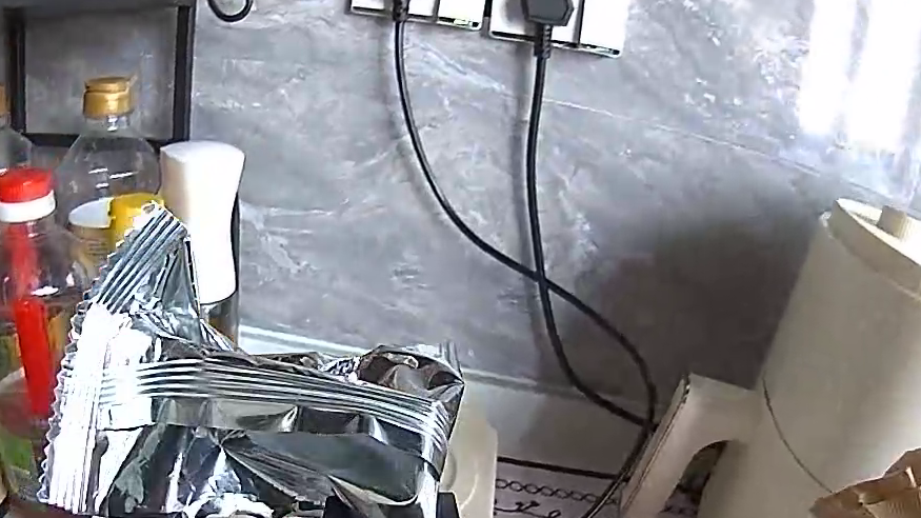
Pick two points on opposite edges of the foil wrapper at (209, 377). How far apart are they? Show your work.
Physical size: about 7.6 cm
Opposite edges: (67, 351), (454, 424)
Size in the image = sqrt((454 - 67)^2 + (424 - 351)^2) = 394 px
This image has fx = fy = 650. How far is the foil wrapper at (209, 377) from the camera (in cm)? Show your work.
Distance from the camera = focal length * physical size / size in the image = 650 * 7.6 / 394 = 12.5 cm
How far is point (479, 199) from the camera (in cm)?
43.7
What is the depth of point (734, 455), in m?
0.371
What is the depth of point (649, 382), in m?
0.469
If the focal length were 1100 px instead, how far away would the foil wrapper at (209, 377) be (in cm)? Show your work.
Distance from the camera = focal length * physical size / size in the image = 1100 * 7.6 / 394 = 21.2 cm
